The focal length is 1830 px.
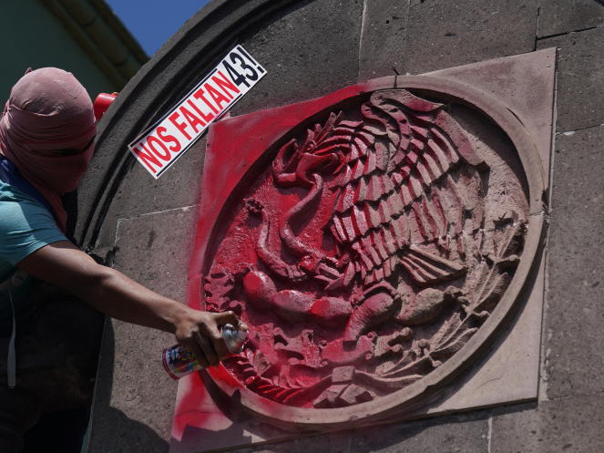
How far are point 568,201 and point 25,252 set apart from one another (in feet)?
6.72

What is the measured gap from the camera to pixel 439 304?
6.62 meters

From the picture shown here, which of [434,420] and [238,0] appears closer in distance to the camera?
[434,420]

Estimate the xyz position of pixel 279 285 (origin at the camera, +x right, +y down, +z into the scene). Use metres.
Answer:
(-0.09, 0.23, 7.08)

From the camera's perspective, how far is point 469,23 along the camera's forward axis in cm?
728

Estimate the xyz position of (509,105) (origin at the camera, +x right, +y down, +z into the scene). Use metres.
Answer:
(0.79, -0.46, 6.95)

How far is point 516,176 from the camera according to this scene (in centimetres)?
680

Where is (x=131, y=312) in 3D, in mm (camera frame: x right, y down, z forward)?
(-631, 317, 6758)

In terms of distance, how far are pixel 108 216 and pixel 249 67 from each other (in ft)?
2.85

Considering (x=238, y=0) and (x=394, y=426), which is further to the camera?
(x=238, y=0)

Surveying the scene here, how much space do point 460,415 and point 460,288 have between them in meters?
0.51

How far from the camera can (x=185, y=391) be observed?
7.04m

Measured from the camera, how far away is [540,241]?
6.56 m

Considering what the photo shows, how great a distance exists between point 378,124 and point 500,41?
1.90 feet

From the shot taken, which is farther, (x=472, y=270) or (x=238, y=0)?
(x=238, y=0)

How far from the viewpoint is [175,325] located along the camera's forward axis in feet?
21.5

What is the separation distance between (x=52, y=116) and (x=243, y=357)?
3.89ft

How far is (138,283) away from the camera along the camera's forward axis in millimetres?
7062

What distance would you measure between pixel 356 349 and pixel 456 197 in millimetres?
696

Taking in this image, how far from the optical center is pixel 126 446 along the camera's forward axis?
23.1 feet

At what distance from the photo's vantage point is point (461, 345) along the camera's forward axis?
6.51m
